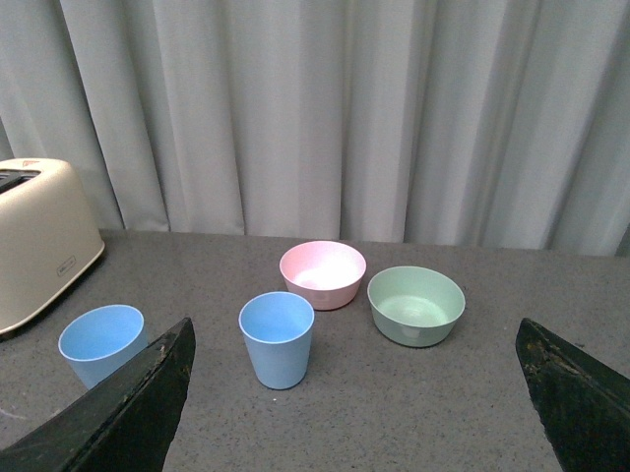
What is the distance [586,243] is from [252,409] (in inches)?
24.68

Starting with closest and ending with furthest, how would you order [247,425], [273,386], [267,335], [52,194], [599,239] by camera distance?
[247,425]
[273,386]
[267,335]
[52,194]
[599,239]

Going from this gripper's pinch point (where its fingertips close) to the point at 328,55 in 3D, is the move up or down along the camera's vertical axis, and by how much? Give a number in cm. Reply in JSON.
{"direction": "up", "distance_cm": 28.2}

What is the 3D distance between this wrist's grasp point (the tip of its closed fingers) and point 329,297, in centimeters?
41.3

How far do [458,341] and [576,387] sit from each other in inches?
17.03

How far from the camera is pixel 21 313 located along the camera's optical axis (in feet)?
1.616

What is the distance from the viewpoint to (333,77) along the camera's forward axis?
22.17 inches

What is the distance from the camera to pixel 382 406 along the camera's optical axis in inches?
15.93

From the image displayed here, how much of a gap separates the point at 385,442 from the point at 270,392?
128 mm

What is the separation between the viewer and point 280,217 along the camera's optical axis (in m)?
0.694

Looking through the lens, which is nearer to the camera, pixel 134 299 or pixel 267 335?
pixel 267 335

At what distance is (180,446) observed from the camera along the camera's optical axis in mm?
367

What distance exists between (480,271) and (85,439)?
2.062 ft

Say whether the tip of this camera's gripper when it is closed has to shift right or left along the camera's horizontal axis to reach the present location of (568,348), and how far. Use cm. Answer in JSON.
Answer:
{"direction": "right", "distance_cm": 4.7}

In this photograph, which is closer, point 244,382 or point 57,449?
point 57,449

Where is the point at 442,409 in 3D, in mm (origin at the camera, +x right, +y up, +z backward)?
(130, -174, -401)

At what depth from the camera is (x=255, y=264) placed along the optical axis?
634mm

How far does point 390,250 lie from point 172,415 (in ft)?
1.993

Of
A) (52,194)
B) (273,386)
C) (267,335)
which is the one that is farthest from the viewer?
(52,194)

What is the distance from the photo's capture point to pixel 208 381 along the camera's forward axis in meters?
0.433

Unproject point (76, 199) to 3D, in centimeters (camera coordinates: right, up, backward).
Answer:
(-35.2, 6.1, -57.2)

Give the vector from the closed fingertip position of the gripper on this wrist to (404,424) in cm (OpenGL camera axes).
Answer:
(8.0, -16.0, -28.6)

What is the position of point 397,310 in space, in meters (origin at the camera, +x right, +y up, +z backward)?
(0.110, -0.094, -0.531)

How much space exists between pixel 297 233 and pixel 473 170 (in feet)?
1.024

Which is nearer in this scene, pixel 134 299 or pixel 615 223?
pixel 134 299

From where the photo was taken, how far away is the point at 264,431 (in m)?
0.381

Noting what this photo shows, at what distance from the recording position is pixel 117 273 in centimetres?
61.2
